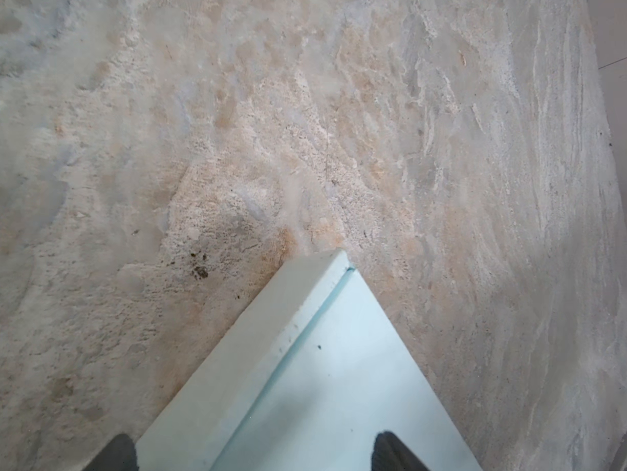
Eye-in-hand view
Less than 7 inches between the lens and pixel <121, 427>? (yes/no)
Answer: Yes.
Compute the norm of the vector from pixel <612, 191> to pixel <121, 427>.
Answer: 24.1 inches.
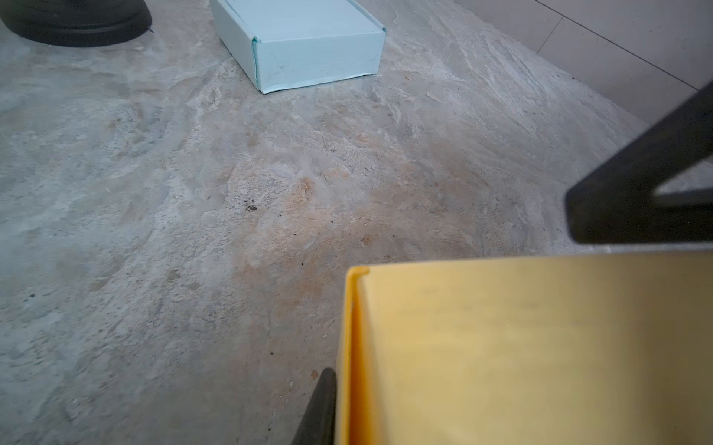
Less than 10 inches between the lens and pixel <209, 219>? (yes/no)
Answer: Yes.
Compute the norm of the vector from pixel <113, 67> to pixel <257, 394>.
Answer: 11.3 inches.
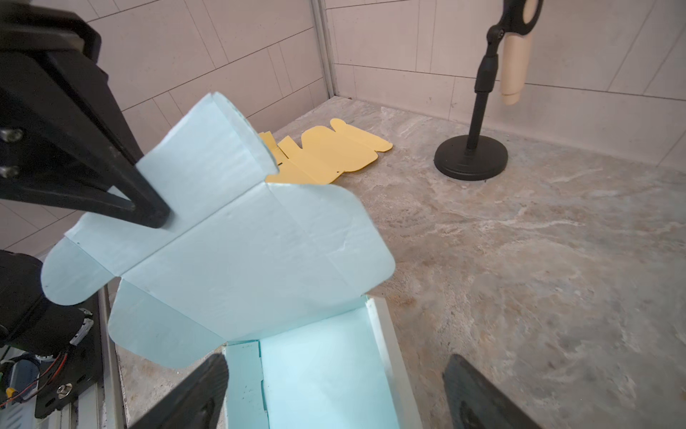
Less than 20 inches between the lens and pixel <479, 235>? (yes/no)
Answer: Yes.
Compute the norm of the vector from pixel <210, 88> to pixel <441, 53>.
Answer: 21.6 inches.
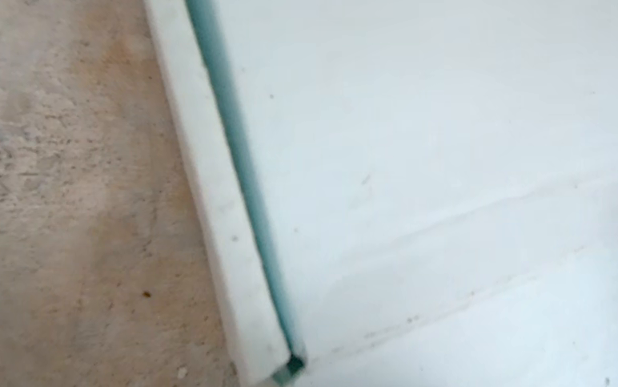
Less than 7 inches between the lens and pixel <193, 349>? (yes/no)
Answer: Yes.
Compute the norm of the vector from pixel <110, 291> to pixel <212, 296>.
Answer: 0.8 inches.
